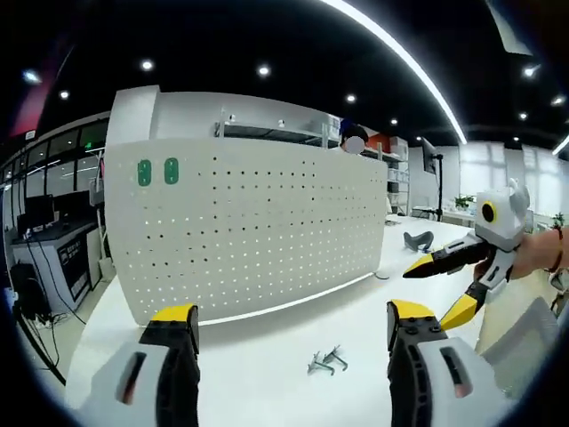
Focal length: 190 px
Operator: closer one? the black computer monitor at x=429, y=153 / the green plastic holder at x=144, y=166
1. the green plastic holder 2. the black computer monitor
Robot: 1
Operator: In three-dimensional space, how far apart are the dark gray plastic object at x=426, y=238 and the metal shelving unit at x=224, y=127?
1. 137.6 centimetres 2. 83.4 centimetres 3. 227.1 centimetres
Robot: 3
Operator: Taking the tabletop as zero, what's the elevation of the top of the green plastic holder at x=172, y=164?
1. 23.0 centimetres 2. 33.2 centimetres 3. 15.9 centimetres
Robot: 2
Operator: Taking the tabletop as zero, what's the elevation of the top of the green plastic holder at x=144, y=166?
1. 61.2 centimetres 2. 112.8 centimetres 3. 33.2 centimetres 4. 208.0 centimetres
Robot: 3
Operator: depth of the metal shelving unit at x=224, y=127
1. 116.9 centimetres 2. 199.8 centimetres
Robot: 2
